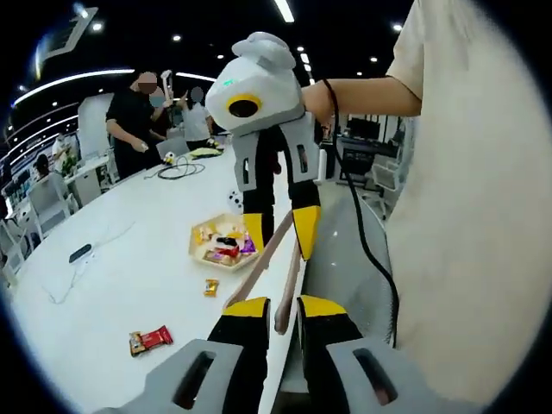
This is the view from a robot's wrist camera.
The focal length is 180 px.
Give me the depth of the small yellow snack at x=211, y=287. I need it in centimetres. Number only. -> 32.9
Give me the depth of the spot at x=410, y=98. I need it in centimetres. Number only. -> 19.3
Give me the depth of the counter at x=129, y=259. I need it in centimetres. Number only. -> 35.9
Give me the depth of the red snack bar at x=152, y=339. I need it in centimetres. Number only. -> 19.4
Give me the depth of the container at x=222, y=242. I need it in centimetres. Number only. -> 42.8
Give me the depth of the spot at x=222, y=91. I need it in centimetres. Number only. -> 10.8
